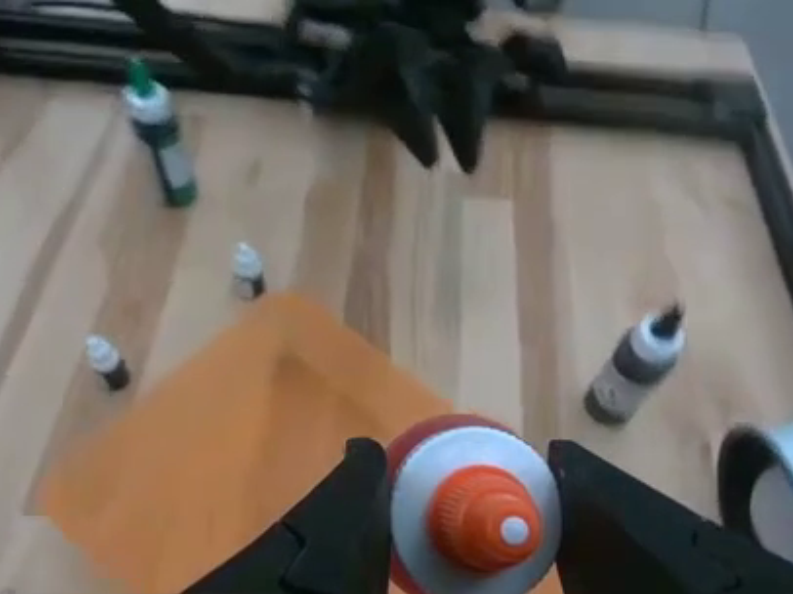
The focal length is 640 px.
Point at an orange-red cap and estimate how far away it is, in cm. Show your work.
Pixel: (481, 509)
Edges: (458, 470), (506, 567)
Span in the image = √((506 - 458)² + (567 - 470)²) = 108 px
Actual span ≈ 1.5 cm
Depth = focal length × actual span / span in the image = 640 × 1.5 / 108 = 8.9 cm
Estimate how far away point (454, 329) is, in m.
0.471
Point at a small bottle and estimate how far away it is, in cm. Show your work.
Pixel: (643, 360)
Edges: (617, 345), (658, 381)
Span in the image = √((658 - 617)² + (381 - 345)²) = 55 px
Actual span ≈ 3.2 cm
Depth = focal length × actual span / span in the image = 640 × 3.2 / 55 = 37.2 cm
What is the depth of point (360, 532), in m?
0.074
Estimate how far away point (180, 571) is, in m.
0.367
